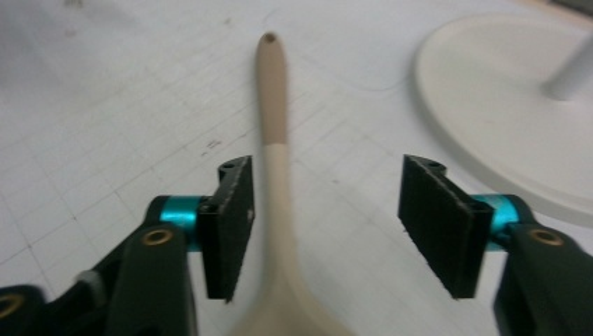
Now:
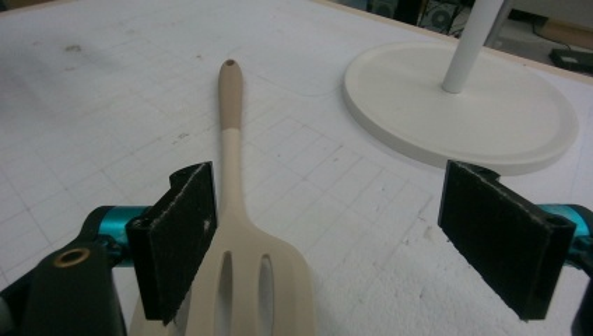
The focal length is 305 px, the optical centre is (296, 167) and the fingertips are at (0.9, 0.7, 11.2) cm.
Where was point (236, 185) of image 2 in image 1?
[284, 229]
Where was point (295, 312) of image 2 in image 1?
out of view
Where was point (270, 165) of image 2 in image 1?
[325, 197]
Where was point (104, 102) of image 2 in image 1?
[114, 87]
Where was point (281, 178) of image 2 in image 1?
[340, 218]
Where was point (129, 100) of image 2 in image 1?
[145, 84]
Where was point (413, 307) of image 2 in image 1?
out of view
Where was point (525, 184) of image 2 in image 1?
out of view
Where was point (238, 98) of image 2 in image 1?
[282, 93]
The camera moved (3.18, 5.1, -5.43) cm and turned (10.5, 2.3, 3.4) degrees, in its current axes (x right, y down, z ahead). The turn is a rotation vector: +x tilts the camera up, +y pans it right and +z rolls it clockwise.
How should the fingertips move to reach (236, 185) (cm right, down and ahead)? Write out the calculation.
Match in image 1: (284, 229)
Lens distortion: small
Corrected for the turn = (284, 229) rotated by (-10.5, -2.3, -3.4) degrees = (276, 291)
Disparity in y = 291 - 185 = 106 px
Pixels from centre = 291 - 167 = 124 px
Depth = (focal length * move down - pixels from centre * move ahead) / disparity = (305 * 5.1 - 124 * (-5.43)) / 106 = (1555.5 - (-673.32)) / 106 = 2228.82 / 106 = 21.0 cm
Right of the camera = (x - centre x) * depth / focal length = (236 - 296) * 21.0 / 305 = -4.1 cm
Down from the camera = (y - centre y) * depth / focal length = (185 - 167) * 21.0 / 305 = 1.2 cm
From the fingertips = (right, down, depth) - fingertips = (-4.1, 1.2, 21.0) - (0.9, 0.7, 11.2) = (-5.0, 0.5, 9.8) cm
Between the fingers? no
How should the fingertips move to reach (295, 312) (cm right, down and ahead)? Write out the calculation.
Match in image 1: out of view, so can't triangulate
Depth ≈ 14.9 cm
Right of the camera = (x - centre x) * depth / focal length = (295 - 296) * 14.9 / 305 = 0.0 cm
Down from the camera = (y - centre y) * depth / focal length = (312 - 167) * 14.9 / 305 = 7.1 cm
From the fingertips = (right, down, depth) - fingertips = (0.0, 7.1, 14.9) - (0.9, 0.7, 11.2) = (-0.9, 6.4, 3.7) cm
Between the fingers? no
